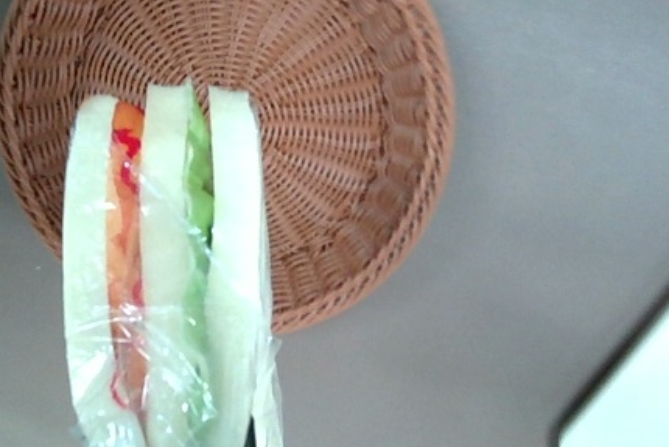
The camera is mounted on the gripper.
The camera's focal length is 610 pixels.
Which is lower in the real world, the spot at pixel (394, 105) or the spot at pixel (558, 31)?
The spot at pixel (558, 31).

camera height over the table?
42.2 cm.

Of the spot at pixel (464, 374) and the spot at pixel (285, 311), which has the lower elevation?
The spot at pixel (464, 374).

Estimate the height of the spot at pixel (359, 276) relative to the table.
5.7 cm.

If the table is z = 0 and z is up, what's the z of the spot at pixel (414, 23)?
6.0 cm.

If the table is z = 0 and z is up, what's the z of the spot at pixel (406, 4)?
5.9 cm.

